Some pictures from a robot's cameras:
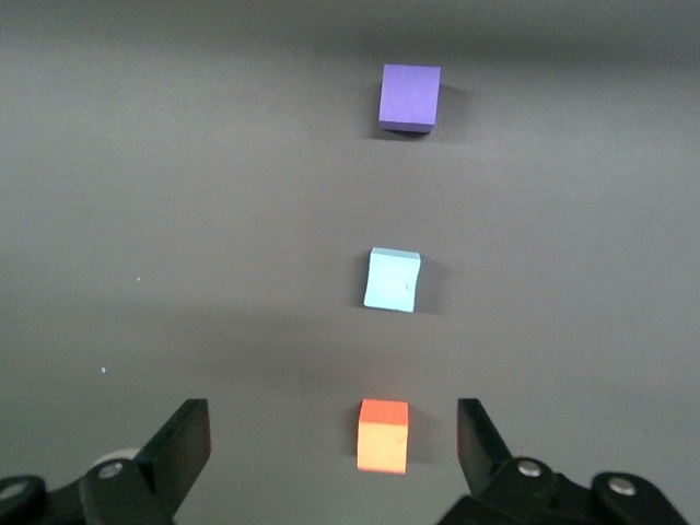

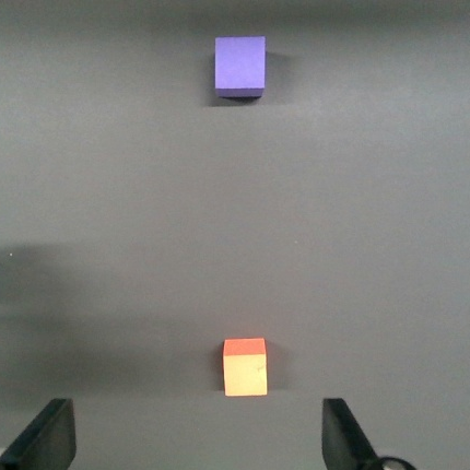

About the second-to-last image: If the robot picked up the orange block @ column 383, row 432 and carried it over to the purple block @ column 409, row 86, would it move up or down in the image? Up
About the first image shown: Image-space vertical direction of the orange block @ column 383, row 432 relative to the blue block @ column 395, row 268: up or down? Down
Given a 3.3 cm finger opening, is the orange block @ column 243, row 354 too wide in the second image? Yes
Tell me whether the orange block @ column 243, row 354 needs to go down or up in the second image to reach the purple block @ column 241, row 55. Up
